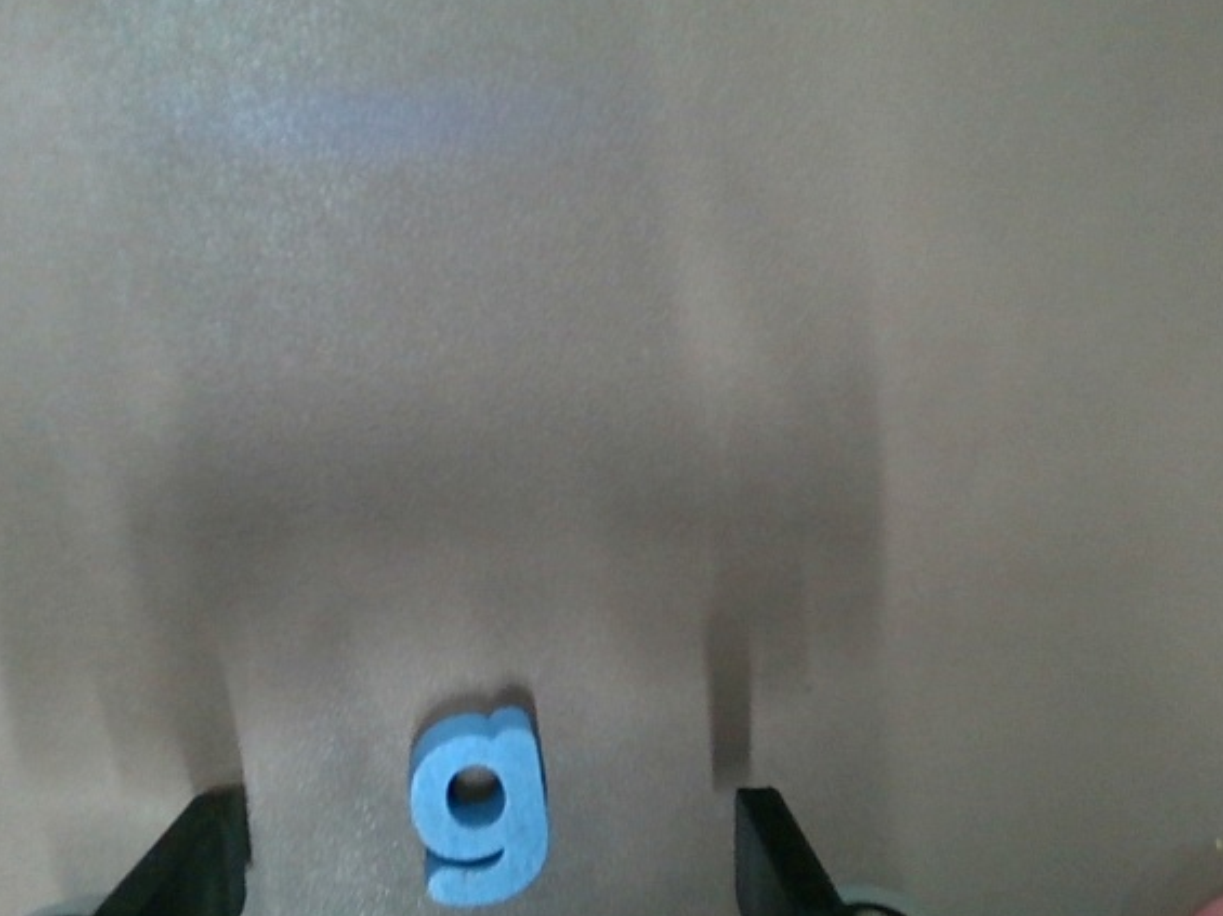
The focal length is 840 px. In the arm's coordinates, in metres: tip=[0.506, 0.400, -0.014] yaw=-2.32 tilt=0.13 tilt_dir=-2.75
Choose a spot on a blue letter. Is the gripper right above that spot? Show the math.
Blue letter: pixel (485, 845)
Spot straight below the gripper: (490, 802)
Error right in the image ≈ -0.001 m
Error up in the image ≈ 0.001 m
Image right, in the arm's axes = (cos(yaw), sin(yaw)) = (cos(-2.32), sin(-2.32)) = (-0.681, -0.732)
Image up, in the arm's axes = (-sin(yaw), cos(yaw)) = (0.732, -0.681)
Move = error right × image right + error up × image up = -0.001 × (-0.681, -0.732) + 0.001 × (0.732, -0.681) = (0.001, 0.000) m
New position = tip + move = (0.506, 0.400) + (0.001, 0.000) = (0.507, 0.400) m
Length of the move = √(0.001² + 0.000²) = 0.001 m
Lined up (within 0.02 m)? 0.001 < 0.02, so yes
